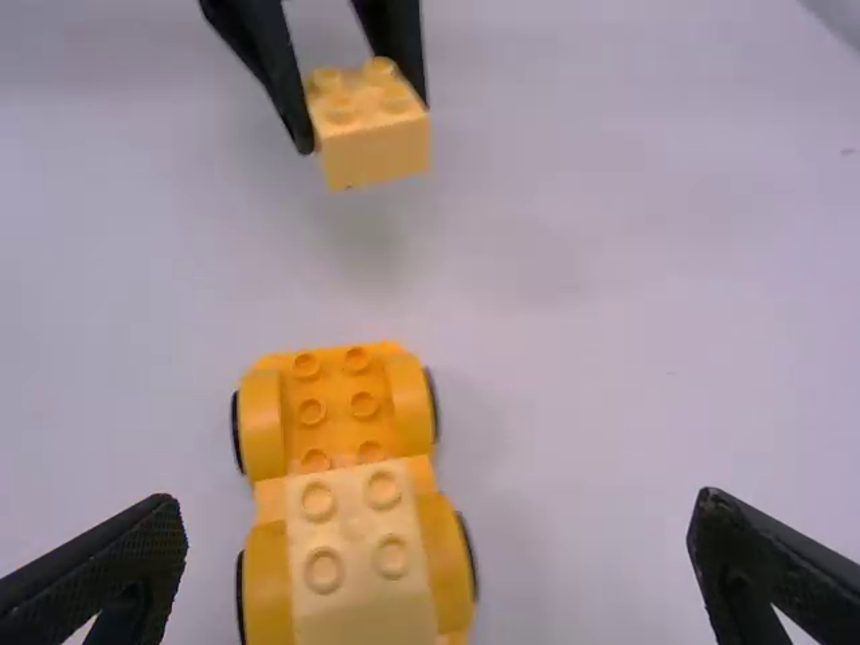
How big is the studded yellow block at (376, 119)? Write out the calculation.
Real span ≈ 3.1 cm
Edges: (314, 132), (425, 110)
Apparent span = √((425 − 314)² + (132 − 110)²) = 113 px
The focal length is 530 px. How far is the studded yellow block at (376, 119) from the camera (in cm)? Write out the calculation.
Depth = focal length × real span / apparent span = 530 × 3.1 / 113 = 14.5 cm
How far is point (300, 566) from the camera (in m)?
0.12
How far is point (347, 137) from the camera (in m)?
0.14
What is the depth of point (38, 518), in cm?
15.5
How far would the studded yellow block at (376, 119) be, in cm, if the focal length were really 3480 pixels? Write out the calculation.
Depth = focal length × real span / apparent span = 3480 × 3.1 / 113 = 95.5 cm
